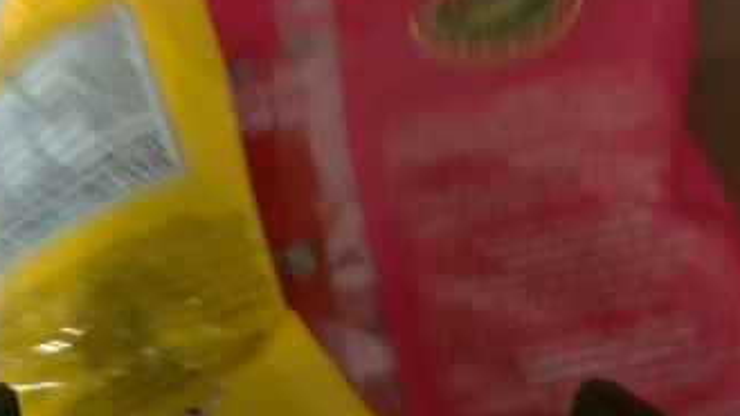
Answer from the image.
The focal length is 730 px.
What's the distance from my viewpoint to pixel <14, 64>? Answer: 11.3 centimetres.
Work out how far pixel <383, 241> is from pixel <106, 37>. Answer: 5.2 centimetres.
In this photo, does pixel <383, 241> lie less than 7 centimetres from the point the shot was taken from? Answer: No.
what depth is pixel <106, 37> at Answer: 10.6 centimetres.
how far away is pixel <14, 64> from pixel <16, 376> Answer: 5.0 centimetres.
